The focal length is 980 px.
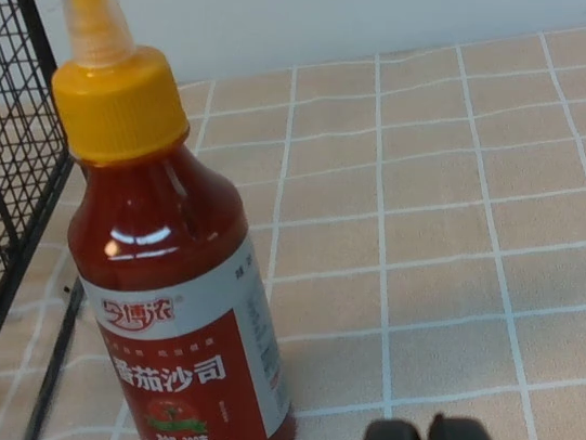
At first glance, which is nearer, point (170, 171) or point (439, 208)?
point (170, 171)

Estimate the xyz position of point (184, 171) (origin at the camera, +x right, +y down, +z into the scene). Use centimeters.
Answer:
(-3.0, -1.3, 27.6)

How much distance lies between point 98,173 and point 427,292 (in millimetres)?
166

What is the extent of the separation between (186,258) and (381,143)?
0.809 feet

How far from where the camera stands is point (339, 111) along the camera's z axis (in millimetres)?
539

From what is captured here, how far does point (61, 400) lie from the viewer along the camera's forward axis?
382 millimetres

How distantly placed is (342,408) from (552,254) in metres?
0.115

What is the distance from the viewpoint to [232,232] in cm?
28.1

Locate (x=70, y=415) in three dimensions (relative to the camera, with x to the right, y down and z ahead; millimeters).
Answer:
(-81, 72, 373)

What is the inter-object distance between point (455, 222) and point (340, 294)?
0.066 m

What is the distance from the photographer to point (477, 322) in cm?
37.1

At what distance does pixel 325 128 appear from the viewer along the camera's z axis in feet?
1.723

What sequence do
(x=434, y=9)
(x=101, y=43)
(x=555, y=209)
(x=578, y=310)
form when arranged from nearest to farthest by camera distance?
(x=101, y=43) → (x=578, y=310) → (x=555, y=209) → (x=434, y=9)

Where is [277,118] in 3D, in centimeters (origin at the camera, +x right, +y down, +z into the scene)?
(-0.8, -5.6, 54.5)

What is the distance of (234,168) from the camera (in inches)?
19.92

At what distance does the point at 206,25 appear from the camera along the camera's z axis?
23.38 inches

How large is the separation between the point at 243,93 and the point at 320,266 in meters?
0.185

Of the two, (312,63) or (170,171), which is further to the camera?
(312,63)

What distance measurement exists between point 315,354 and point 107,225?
0.421 feet

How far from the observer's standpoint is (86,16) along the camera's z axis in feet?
0.847

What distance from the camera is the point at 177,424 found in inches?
11.90

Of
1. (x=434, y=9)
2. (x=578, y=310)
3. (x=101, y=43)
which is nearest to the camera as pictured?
(x=101, y=43)

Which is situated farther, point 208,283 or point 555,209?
point 555,209
